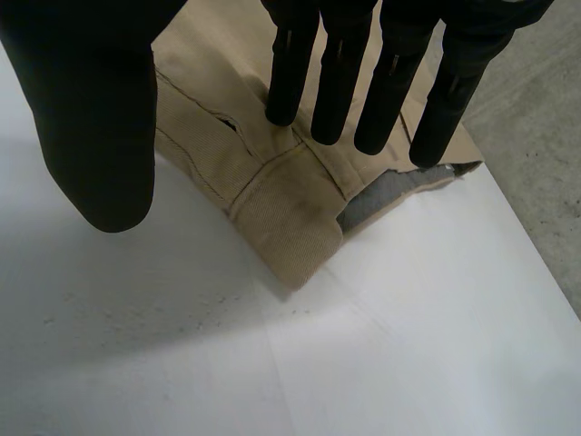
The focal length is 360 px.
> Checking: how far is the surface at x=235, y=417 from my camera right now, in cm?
Maybe 10.6 cm.
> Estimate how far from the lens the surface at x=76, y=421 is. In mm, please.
83 mm.
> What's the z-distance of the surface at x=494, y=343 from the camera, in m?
Maybe 0.247 m.
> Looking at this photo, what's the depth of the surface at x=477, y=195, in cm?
Approximately 43.3 cm.
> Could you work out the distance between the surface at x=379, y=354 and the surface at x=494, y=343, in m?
It's about 0.135 m.
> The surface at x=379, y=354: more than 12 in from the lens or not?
No.
